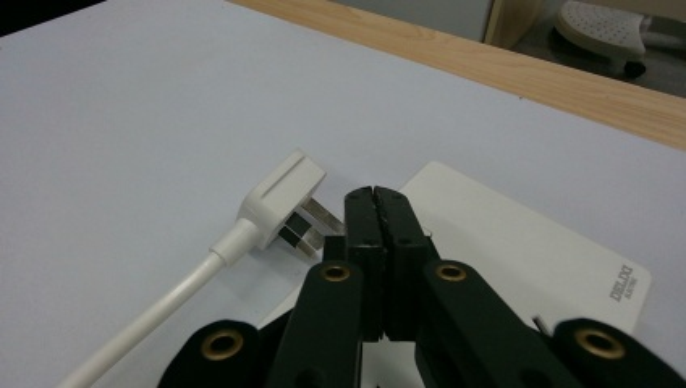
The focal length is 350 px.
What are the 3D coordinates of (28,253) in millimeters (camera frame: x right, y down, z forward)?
(-142, 27, 157)

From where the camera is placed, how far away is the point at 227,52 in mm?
276

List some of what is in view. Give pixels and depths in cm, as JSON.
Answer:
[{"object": "strip", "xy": [526, 249], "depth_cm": 11.9}]

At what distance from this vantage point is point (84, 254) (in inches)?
6.11

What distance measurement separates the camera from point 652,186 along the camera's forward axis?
0.548 ft

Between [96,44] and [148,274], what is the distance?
255mm

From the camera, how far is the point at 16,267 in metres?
0.152

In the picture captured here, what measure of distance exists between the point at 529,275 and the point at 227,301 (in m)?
0.109

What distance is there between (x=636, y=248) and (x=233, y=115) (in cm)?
21.7

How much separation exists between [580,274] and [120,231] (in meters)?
0.187

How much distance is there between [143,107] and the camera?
0.231m

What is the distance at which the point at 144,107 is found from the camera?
0.758ft

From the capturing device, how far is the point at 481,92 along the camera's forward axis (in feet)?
0.733

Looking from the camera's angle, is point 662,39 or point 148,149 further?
point 662,39

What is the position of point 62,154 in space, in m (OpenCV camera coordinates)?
(-0.163, -0.023, 0.203)

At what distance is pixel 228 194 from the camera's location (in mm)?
175

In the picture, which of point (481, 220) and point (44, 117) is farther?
point (44, 117)

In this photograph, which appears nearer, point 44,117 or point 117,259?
point 117,259
